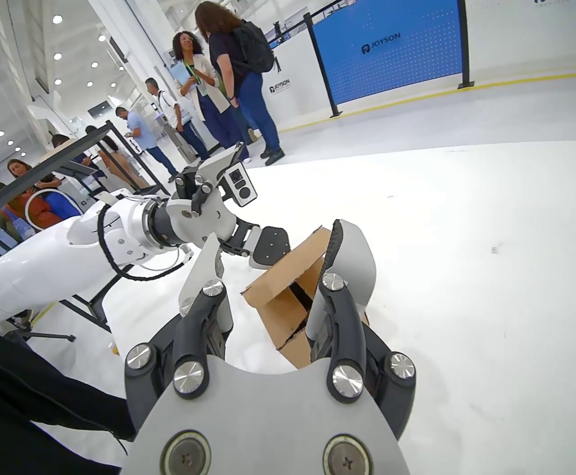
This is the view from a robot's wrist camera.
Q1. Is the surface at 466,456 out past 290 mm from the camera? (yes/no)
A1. No

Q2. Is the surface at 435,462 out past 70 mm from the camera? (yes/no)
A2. Yes

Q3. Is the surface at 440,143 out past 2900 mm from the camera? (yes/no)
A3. No

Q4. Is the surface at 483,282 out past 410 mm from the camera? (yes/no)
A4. No

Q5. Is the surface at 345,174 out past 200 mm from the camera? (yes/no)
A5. Yes

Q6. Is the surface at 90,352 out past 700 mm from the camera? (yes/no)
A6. Yes

